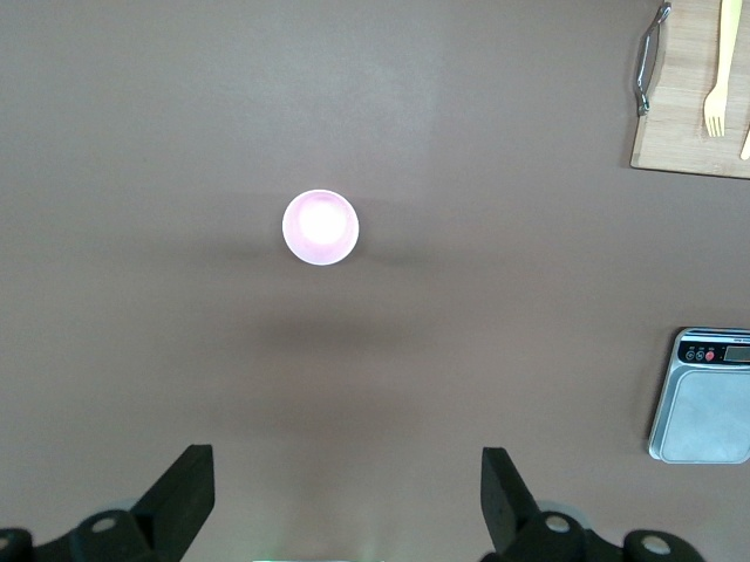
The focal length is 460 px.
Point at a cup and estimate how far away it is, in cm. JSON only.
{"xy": [320, 226], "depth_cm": 48.4}
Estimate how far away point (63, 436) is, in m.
0.57
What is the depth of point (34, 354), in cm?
54.1
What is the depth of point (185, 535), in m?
0.13
